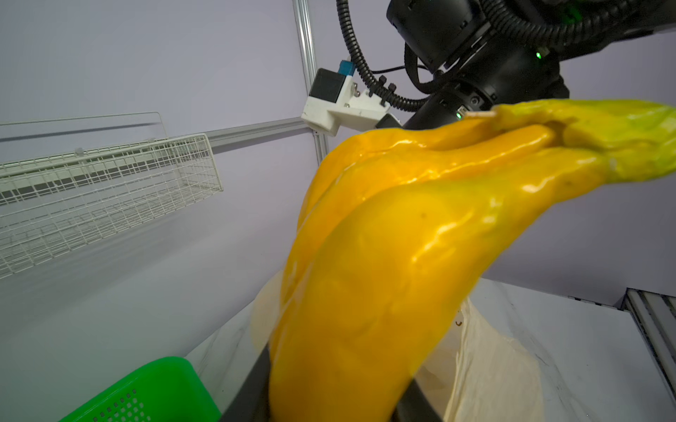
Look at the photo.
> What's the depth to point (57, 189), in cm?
33.9 centimetres.
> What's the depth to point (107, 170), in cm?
37.9 centimetres.
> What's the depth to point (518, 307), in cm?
48.4 centimetres.
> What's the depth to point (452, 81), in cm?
17.7 centimetres.
